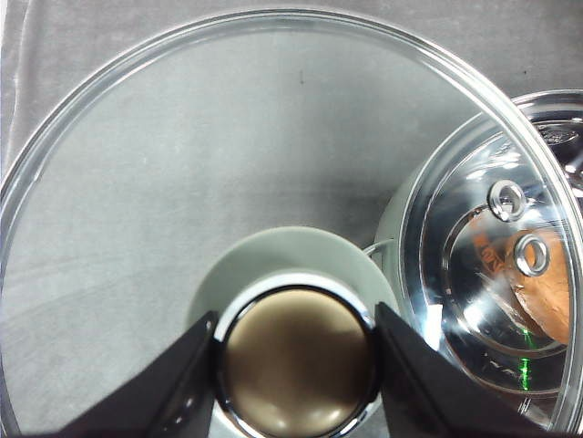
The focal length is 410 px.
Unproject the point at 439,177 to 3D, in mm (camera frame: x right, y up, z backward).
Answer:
(95, 28, -289)

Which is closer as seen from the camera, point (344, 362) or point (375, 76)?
point (344, 362)

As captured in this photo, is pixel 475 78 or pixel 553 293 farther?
pixel 553 293

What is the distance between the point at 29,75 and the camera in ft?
1.60

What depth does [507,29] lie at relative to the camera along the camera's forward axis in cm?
45.7

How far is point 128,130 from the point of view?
0.46 meters

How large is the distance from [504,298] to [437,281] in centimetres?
5.6

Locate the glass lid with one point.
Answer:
(228, 137)

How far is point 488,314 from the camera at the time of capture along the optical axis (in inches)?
13.96

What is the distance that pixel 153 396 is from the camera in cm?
6.5

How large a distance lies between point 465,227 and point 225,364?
12.49 inches

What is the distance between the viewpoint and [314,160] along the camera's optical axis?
1.444 feet

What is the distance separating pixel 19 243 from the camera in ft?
1.44

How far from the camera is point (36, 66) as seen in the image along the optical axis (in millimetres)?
490

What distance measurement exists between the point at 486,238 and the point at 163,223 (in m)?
0.32

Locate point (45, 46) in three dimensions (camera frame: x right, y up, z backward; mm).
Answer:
(-309, 206, -496)

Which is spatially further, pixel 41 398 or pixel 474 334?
pixel 41 398

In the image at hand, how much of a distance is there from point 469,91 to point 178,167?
34.6 cm
